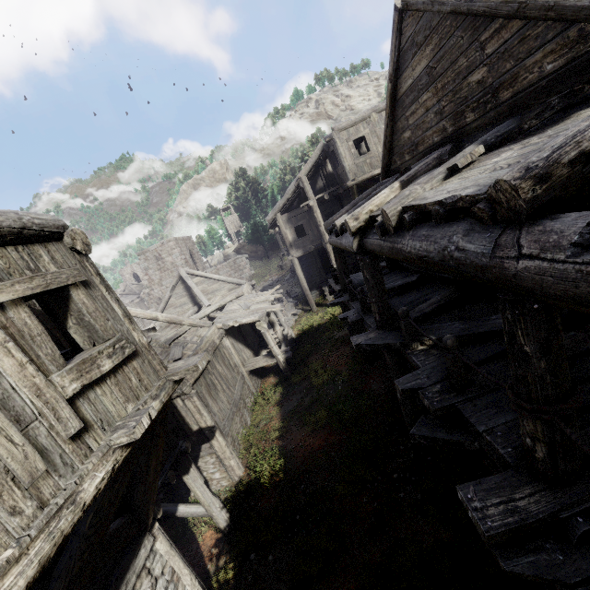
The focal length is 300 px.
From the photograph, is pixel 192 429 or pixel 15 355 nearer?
pixel 15 355

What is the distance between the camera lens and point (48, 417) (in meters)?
2.99

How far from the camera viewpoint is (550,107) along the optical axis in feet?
10.7

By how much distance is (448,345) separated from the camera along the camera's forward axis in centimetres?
402

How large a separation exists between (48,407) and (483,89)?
7403 mm

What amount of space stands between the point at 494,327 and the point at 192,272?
2196 cm

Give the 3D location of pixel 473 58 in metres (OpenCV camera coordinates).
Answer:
(2.87, -3.81, 4.75)

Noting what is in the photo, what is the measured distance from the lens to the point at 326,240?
19203 millimetres

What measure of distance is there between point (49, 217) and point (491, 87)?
700 cm

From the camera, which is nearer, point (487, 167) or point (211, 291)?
point (487, 167)

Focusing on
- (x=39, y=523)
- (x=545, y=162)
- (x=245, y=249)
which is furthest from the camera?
(x=245, y=249)

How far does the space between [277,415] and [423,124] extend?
38.8ft

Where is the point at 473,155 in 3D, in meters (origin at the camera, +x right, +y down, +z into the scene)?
(2.44, -1.91, 4.04)

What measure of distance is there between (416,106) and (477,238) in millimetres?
5788

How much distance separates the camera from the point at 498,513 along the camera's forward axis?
2.63m

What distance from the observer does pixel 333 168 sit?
60.2ft

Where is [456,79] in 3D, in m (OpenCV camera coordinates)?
(2.90, -3.86, 5.29)

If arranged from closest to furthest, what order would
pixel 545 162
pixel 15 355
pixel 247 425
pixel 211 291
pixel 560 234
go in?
pixel 560 234 → pixel 545 162 → pixel 15 355 → pixel 247 425 → pixel 211 291

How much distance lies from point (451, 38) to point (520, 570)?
23.4 feet

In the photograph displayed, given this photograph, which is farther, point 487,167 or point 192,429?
point 192,429

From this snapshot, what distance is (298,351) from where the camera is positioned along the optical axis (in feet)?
59.1

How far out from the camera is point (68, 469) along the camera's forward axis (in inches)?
118

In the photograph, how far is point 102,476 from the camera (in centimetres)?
318
